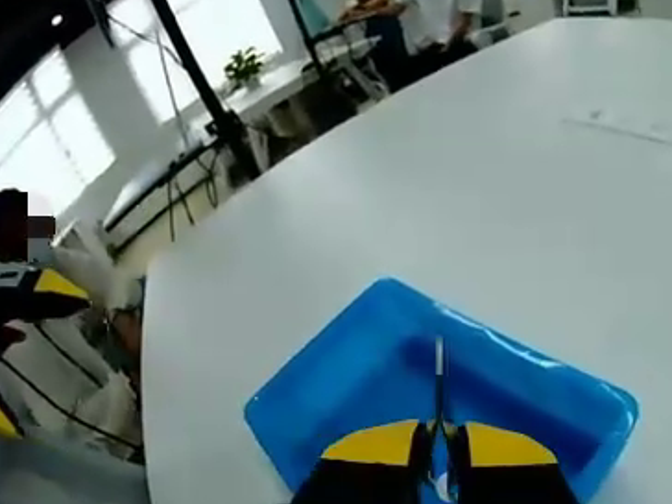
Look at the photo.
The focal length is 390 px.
The real-world distance between the container near <338, 364> and the point at <353, 240> is approximately 18.0 cm.
Looking at the point at <510, 296> and the point at <198, 211>, the one further back is the point at <198, 211>.
The camera sees the point at <353, 240> at a depth of 39.5 cm.
By my estimate, the container near <338, 364> is 23.5 cm from the camera.
Along the camera's viewing axis, the point at <597, 386> is 12.2 cm out.
The camera is separated from the point at <362, 54> by 201.1 cm.
